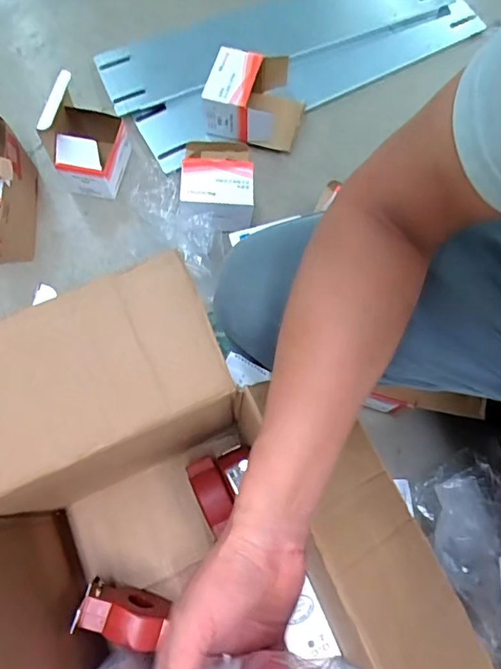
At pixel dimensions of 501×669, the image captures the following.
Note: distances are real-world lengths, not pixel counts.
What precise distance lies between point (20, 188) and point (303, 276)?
60.5 centimetres

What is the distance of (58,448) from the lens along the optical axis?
42.8 centimetres

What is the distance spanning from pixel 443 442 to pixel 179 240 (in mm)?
471

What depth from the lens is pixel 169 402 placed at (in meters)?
0.446

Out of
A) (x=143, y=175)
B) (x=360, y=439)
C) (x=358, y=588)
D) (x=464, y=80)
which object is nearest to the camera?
(x=464, y=80)

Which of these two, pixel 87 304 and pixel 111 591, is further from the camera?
pixel 111 591

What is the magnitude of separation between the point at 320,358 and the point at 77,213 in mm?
641

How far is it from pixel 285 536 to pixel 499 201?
0.803 feet

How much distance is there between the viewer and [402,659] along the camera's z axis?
0.400 meters

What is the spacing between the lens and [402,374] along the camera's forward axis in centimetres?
44.2

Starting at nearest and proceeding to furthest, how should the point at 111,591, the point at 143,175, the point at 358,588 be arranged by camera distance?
1. the point at 358,588
2. the point at 111,591
3. the point at 143,175

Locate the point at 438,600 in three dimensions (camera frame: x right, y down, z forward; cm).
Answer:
(16.8, 23.8, 45.1)

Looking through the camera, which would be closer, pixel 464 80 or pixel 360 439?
pixel 464 80

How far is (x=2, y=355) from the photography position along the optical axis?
40.7 cm

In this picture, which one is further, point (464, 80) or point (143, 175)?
point (143, 175)

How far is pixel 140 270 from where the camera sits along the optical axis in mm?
428

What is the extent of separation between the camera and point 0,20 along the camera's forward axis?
1.048 metres

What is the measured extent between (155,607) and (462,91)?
1.965ft

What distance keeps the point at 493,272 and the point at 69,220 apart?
67.5 centimetres

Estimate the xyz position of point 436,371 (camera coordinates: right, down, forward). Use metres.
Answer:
(0.161, 0.032, 0.435)

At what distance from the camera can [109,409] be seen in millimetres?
436

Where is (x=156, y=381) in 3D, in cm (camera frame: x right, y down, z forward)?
(-8.3, 4.1, 44.4)

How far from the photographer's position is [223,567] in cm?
32.2
